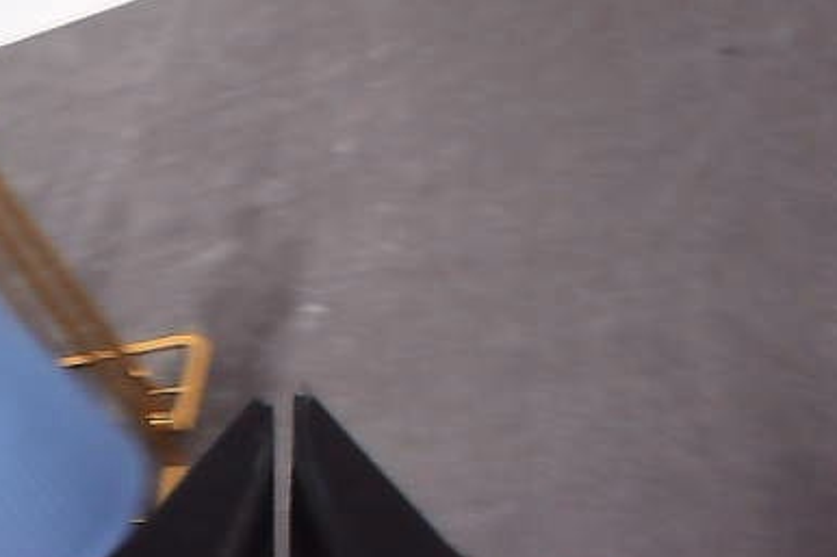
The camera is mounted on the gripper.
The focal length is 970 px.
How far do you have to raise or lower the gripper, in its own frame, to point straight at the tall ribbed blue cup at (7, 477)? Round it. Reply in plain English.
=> The up/down offset of the tall ribbed blue cup at (7, 477) from the tool axis, in the gripper's own frame, is 11 cm down.
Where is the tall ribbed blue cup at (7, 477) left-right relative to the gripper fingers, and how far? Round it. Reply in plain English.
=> For the tall ribbed blue cup at (7, 477): 8 cm left.
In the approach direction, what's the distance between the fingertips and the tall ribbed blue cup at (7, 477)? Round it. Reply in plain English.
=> Approx. 14 cm.
